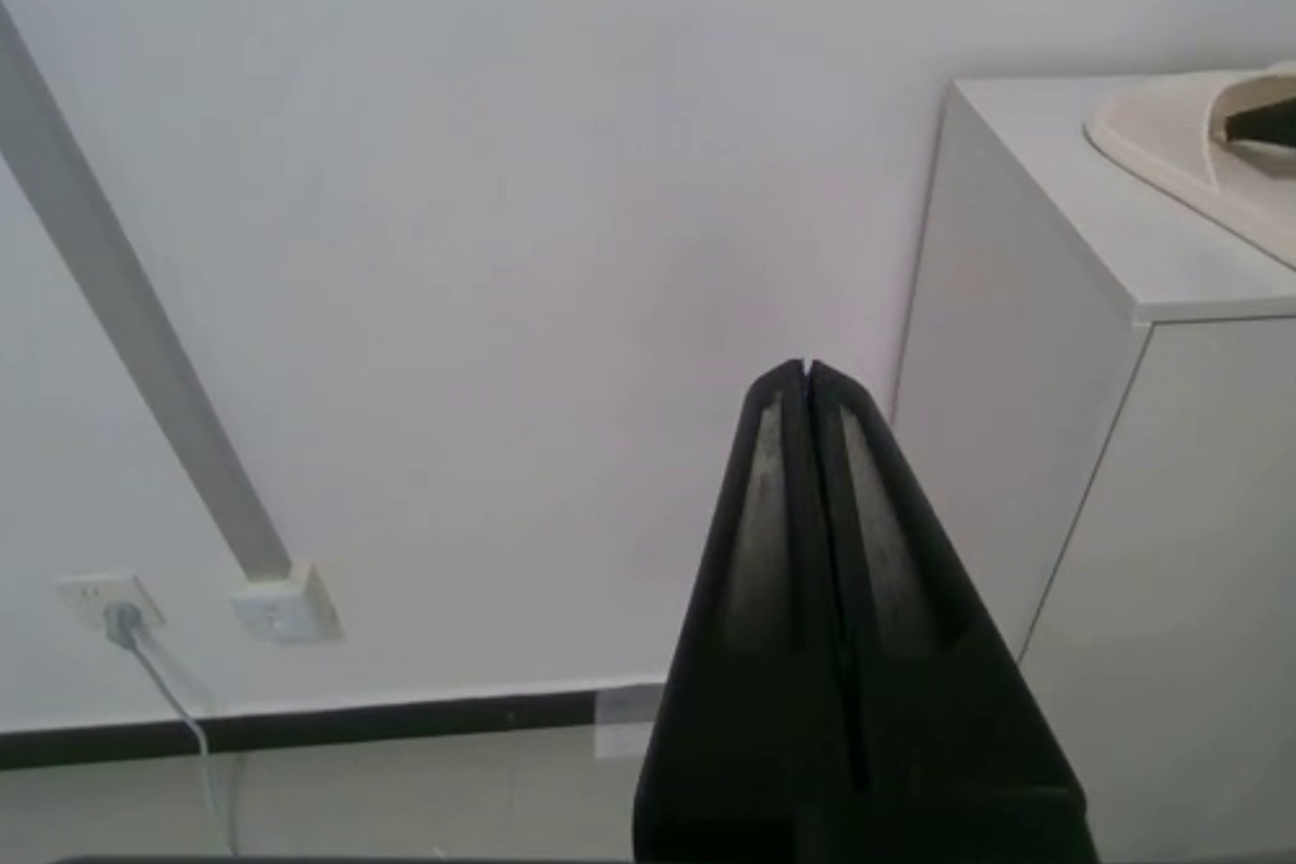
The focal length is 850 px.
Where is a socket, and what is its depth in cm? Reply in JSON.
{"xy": [86, 593], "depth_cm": 63.6}
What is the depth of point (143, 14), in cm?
40.5
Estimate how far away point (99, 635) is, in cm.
66.7
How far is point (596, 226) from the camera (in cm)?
50.2
